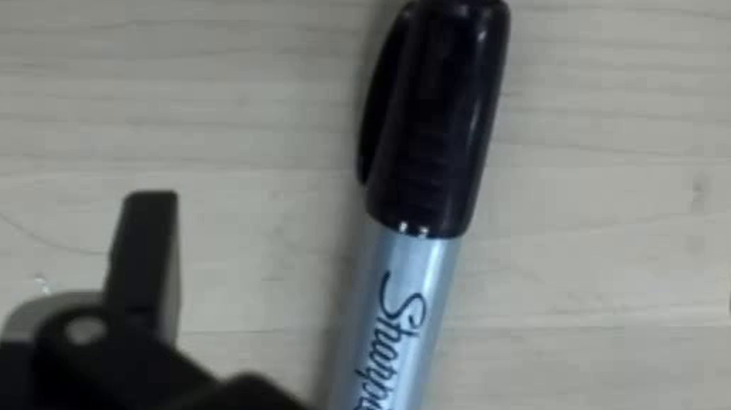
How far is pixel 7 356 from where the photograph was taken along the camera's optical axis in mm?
116

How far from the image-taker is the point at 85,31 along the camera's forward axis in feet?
0.704

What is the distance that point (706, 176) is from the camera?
0.243 meters

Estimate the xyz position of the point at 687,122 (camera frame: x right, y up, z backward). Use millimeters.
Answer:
(71, 19, -238)

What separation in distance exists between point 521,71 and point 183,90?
0.241 ft

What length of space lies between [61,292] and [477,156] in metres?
0.099

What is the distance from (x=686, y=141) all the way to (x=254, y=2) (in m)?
0.101

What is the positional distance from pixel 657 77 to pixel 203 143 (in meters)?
0.100

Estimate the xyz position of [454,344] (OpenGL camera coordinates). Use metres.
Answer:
(0.021, -0.033, -0.256)

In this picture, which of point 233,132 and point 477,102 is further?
point 233,132

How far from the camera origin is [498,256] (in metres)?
0.247

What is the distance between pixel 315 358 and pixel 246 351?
17mm

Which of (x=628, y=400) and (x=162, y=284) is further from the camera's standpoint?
(x=628, y=400)

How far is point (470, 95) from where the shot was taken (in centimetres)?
20.6

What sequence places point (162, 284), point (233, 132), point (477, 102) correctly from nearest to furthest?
point (162, 284)
point (477, 102)
point (233, 132)

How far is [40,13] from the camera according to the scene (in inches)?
8.34

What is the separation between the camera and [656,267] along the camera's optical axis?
0.827ft

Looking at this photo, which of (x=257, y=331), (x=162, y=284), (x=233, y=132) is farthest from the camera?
(x=257, y=331)

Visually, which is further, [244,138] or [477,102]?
[244,138]

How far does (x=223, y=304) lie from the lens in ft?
0.805

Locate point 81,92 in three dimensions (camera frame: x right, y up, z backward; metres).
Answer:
(-0.062, 0.024, -0.220)

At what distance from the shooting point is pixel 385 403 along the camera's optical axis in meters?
0.237

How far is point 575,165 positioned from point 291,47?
0.229ft
